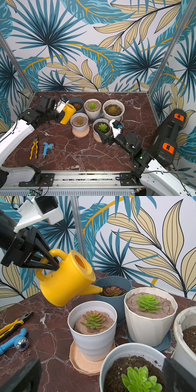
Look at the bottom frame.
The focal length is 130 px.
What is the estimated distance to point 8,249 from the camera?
22.9cm

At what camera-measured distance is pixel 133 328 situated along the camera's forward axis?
13.70 inches

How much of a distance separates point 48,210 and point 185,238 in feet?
1.635

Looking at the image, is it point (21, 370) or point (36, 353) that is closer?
point (21, 370)

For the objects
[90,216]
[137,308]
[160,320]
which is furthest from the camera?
[90,216]

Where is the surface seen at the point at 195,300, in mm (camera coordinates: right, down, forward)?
(424, 25, 550)

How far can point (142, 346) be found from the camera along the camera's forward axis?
258 mm

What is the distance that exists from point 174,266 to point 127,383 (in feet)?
1.672

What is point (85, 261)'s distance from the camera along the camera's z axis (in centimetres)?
36.7

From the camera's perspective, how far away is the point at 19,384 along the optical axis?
2.88 inches

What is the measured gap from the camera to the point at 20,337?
43.6 centimetres

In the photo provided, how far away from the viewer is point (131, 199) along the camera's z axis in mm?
561

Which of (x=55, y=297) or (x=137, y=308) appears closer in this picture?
(x=55, y=297)

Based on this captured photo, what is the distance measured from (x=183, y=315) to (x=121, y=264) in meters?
0.510

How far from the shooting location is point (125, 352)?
0.266m

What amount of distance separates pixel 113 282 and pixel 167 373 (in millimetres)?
427

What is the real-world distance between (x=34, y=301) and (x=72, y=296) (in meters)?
0.400

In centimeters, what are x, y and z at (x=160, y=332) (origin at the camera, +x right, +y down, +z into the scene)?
(15.7, 8.9, 32.1)

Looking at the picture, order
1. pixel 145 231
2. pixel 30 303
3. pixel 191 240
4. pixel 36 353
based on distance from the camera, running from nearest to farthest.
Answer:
1. pixel 36 353
2. pixel 191 240
3. pixel 145 231
4. pixel 30 303

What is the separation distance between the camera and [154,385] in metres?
0.202

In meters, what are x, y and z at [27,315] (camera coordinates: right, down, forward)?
(-0.293, 0.083, 0.546)

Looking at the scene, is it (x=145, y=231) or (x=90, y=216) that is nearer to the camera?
(x=145, y=231)

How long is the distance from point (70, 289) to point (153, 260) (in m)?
0.457
